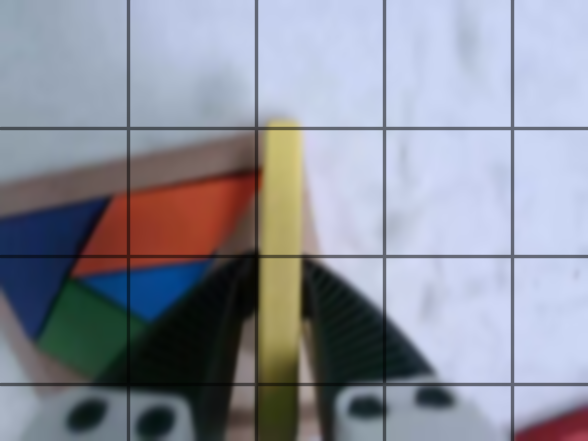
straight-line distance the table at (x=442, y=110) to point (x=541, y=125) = 30 mm.
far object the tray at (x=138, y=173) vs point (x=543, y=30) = The tray at (x=138, y=173).
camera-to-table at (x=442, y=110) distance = 129 mm.
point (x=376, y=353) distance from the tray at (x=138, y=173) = 97 mm.
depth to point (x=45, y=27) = 137 mm.
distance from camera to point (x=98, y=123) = 146 mm.
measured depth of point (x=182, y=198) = 142 mm.
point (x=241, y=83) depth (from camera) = 134 mm.
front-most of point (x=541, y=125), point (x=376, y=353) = Point (x=376, y=353).
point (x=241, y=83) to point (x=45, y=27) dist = 68 mm.
